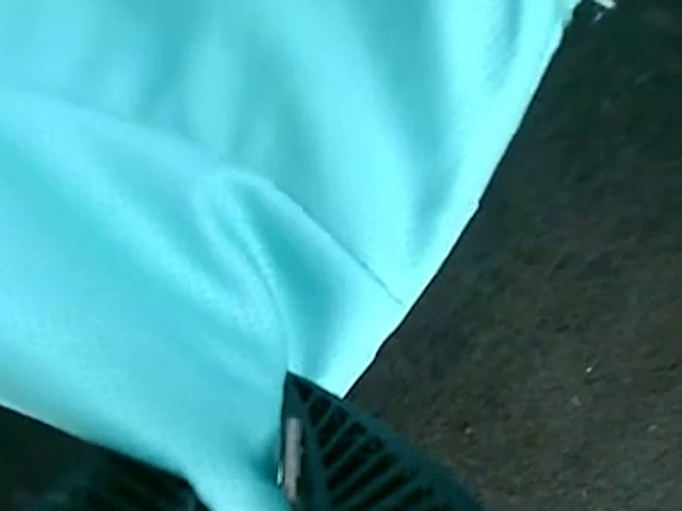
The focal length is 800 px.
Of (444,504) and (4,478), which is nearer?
(444,504)

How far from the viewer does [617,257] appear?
18.0 centimetres

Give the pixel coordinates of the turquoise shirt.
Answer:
(91, 116)

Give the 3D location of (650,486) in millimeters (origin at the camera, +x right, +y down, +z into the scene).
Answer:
(81, 60, 210)

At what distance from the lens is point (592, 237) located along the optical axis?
178 mm

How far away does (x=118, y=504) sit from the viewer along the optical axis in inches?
3.81

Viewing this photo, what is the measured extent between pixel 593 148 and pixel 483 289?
0.04 m

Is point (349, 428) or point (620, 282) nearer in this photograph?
point (349, 428)

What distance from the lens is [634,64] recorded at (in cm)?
16.2

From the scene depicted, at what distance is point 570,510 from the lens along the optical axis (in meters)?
0.21

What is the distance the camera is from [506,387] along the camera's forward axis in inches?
7.75

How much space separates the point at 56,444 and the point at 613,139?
155 millimetres

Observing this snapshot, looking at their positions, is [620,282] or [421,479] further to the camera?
[620,282]

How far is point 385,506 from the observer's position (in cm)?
9.8

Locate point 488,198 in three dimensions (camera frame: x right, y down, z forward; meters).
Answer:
(0.032, -0.012, 0.175)

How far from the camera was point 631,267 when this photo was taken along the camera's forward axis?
18.1 cm

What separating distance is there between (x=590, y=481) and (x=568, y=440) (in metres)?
0.01

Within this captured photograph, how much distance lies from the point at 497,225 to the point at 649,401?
0.205 ft
